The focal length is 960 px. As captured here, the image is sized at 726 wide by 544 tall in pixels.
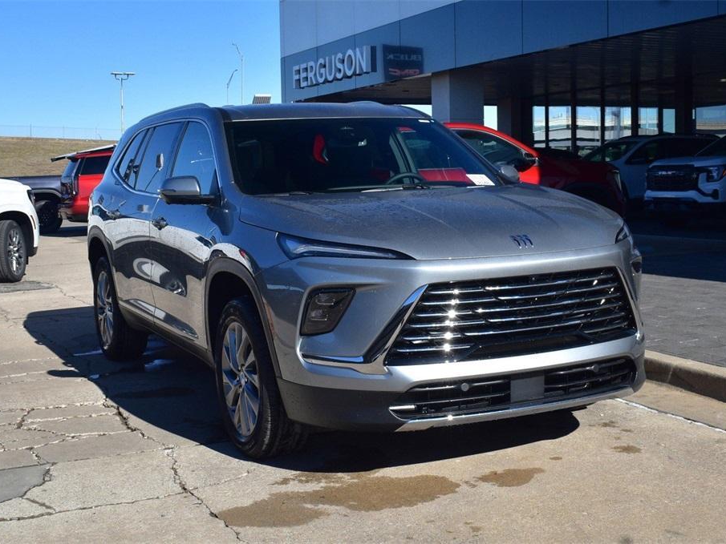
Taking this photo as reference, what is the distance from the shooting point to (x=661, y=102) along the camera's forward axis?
94.0 ft

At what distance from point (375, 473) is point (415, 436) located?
625mm

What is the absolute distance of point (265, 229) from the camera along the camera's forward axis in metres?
4.61

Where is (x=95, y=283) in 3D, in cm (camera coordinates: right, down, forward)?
(-216, 9, 779)

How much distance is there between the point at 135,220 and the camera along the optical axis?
6.49 m

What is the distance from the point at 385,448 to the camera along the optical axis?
16.4ft

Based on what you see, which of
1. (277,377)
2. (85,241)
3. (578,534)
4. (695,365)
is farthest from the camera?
(85,241)

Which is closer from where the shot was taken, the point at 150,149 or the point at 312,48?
the point at 150,149

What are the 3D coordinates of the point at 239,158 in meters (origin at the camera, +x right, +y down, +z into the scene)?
(-0.69, -0.64, 5.40)

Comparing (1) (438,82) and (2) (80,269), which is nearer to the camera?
(2) (80,269)

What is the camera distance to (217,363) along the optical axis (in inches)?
202

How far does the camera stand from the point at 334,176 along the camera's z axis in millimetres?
5391

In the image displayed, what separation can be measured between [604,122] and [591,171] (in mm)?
17770

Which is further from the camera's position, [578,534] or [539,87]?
[539,87]

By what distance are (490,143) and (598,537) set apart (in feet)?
29.8

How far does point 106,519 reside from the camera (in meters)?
4.09

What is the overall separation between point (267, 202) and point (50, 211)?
20.5 meters

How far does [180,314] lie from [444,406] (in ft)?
6.88

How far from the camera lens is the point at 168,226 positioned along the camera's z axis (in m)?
5.79

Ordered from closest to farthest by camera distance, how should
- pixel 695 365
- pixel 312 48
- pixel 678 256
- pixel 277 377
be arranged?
pixel 277 377, pixel 695 365, pixel 678 256, pixel 312 48

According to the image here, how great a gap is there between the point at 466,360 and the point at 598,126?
27.8 meters

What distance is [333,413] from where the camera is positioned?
4238mm

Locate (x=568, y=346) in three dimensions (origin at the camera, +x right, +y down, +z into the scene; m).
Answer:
(0.92, 0.34, 4.33)
